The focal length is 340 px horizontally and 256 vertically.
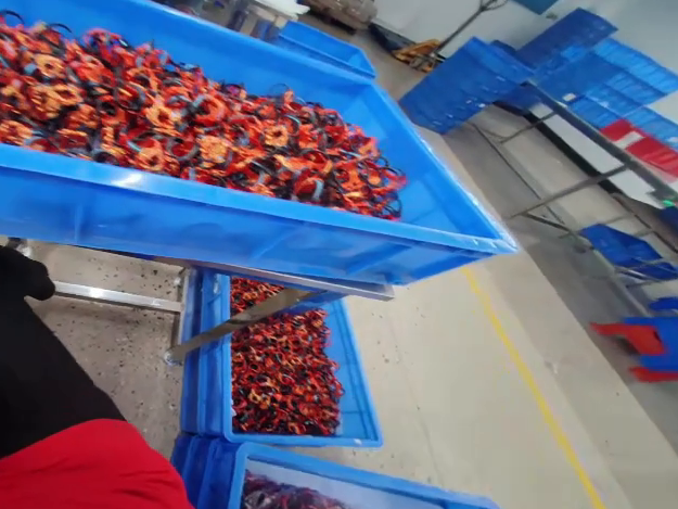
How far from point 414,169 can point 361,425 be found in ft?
2.647

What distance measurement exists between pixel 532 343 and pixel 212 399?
2.094 m

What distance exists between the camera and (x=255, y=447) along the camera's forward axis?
637mm

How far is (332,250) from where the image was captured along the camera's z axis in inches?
13.86

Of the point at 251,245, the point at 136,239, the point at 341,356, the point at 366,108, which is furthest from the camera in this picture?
the point at 341,356

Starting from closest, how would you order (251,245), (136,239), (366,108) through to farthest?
(136,239), (251,245), (366,108)

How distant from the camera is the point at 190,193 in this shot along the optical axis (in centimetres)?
20.0

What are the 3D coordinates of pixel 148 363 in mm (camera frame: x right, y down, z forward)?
(-500, 410, 834)

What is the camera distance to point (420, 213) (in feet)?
1.539

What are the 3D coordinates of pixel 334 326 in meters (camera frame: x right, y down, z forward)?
(-0.016, 0.274, 1.067)

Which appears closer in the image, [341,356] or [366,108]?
[366,108]

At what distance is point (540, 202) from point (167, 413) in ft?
14.260

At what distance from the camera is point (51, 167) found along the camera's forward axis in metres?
0.144

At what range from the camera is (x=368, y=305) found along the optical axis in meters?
1.583

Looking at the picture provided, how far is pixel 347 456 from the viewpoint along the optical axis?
42.79 inches

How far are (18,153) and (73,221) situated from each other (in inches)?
3.70

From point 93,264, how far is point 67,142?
2.726 ft

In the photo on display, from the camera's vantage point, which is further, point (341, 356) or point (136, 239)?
point (341, 356)

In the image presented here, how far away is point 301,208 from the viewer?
9.97 inches

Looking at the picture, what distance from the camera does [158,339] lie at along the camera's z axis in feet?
2.911

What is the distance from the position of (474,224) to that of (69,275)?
1.061 meters

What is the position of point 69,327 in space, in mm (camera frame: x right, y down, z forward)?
(-701, 274, 737)
